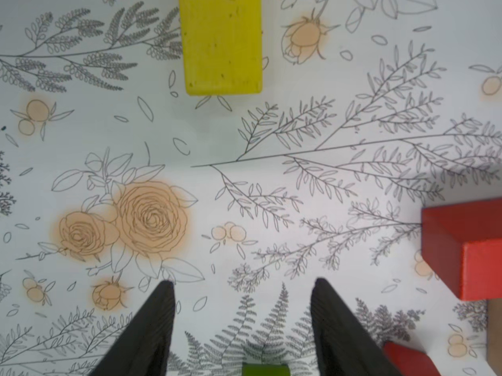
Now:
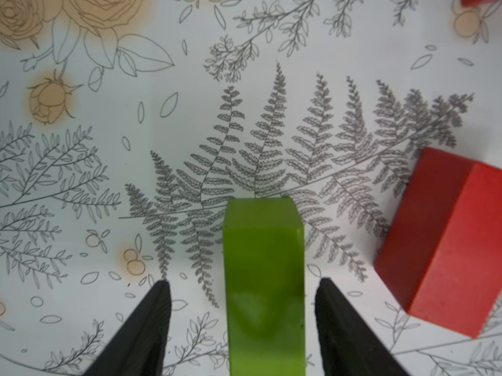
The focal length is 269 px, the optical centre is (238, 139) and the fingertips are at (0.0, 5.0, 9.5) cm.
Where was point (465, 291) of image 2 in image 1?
out of view
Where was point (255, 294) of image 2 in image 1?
out of view
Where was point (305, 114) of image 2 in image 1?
[302, 315]
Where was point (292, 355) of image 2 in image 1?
out of view
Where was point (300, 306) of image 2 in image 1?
out of view
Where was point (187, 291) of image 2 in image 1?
out of view
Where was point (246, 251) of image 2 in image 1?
out of view
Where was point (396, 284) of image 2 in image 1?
out of view
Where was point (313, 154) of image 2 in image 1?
[306, 340]
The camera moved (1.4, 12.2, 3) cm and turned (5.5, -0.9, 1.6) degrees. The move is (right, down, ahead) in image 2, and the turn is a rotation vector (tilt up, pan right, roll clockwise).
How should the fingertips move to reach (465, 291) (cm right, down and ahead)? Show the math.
In image 1: out of view, so can't triangulate
Depth by eye ≈ 9.8 cm
Right of the camera ≈ 8.3 cm
Down from the camera ≈ 5.2 cm
From the fingertips = (right, down, depth) - fingertips = (8.3, 5.2, 9.8) - (0.0, 5.0, 9.5) = (8.3, 0.2, 0.3) cm
Between the fingers? no
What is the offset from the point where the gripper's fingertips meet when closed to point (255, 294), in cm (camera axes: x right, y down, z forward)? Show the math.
In image 1: out of view, so can't triangulate
Depth by eye ≈ 9.5 cm
Right of the camera ≈ 0.6 cm
Down from the camera ≈ 5.1 cm
From the fingertips = (right, down, depth) - fingertips = (0.6, 5.1, 9.5) - (0.0, 5.0, 9.5) = (0.6, 0.1, 0.0) cm
Between the fingers? yes
